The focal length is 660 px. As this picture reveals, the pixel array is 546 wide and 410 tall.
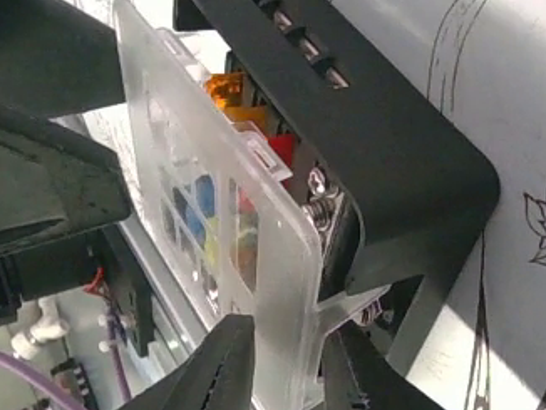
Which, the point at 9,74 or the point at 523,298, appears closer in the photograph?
the point at 523,298

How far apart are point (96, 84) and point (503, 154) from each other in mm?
110

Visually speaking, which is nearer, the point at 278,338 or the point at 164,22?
the point at 278,338

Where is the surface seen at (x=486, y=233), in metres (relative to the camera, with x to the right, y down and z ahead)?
(0.044, 0.006, 0.133)

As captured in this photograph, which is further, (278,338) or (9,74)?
(9,74)

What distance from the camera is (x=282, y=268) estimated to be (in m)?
0.129

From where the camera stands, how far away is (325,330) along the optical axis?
0.441 ft

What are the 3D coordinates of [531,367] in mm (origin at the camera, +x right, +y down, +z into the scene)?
(53, 33, 129)

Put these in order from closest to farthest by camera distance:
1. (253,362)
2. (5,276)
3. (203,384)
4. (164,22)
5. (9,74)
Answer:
(203,384) → (253,362) → (9,74) → (164,22) → (5,276)

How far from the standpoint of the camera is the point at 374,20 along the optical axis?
0.151 metres

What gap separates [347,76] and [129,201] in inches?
2.04

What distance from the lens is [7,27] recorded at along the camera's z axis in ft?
0.561

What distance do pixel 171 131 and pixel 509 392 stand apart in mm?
98

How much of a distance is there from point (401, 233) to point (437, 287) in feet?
0.107

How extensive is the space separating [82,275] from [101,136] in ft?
0.389

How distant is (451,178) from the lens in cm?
12.1

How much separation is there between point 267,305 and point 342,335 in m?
0.022

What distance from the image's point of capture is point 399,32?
14.4 centimetres

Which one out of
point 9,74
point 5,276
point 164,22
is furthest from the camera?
point 5,276

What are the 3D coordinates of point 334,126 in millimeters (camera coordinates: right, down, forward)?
(12, -15, 126)

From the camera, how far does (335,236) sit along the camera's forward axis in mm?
121

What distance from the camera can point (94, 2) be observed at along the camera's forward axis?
36.6 cm

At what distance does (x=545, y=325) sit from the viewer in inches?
4.88
